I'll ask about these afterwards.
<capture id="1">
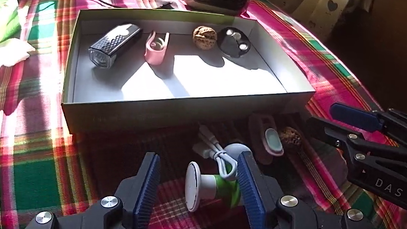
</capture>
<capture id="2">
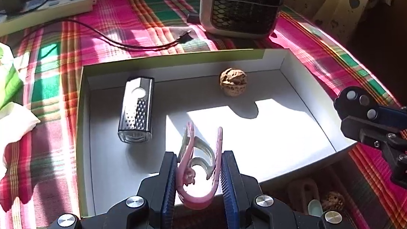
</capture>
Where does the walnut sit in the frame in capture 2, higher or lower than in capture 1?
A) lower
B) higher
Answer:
A
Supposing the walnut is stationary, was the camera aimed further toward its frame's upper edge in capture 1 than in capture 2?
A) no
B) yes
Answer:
A
